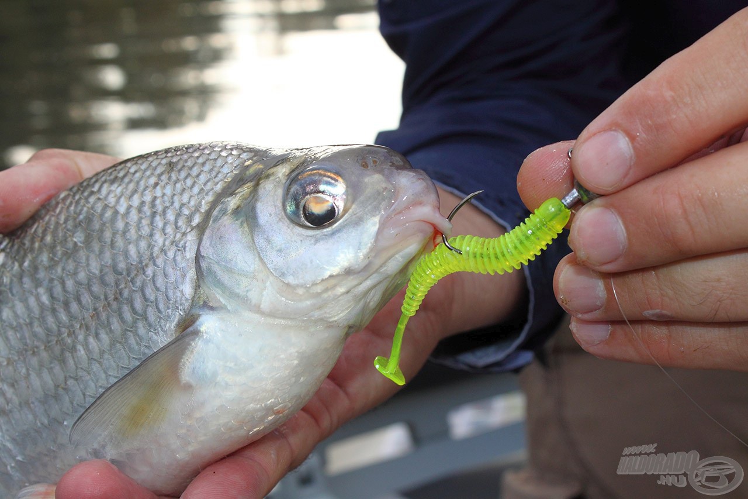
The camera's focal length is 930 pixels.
Q1. Please tell me how long the chartreuse soft plastic lure near (480, 261) is. Report lengths in inches.
A1. about 2.5 in

